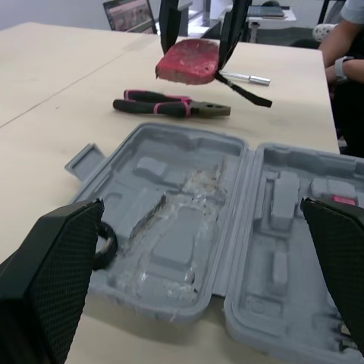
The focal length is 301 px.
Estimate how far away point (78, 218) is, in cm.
8.0
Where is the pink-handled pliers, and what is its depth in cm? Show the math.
Position in the image: (167, 105)
Endpoints: (114, 100), (230, 110)
Apparent span = √((230 - 114)² + (110 - 100)²) = 116 px
True span ≈ 15.2 cm
Distance from the camera = focal length × true span / apparent span = 301 × 15.2 / 116 = 39.4 cm
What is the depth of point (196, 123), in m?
0.377
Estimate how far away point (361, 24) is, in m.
0.963
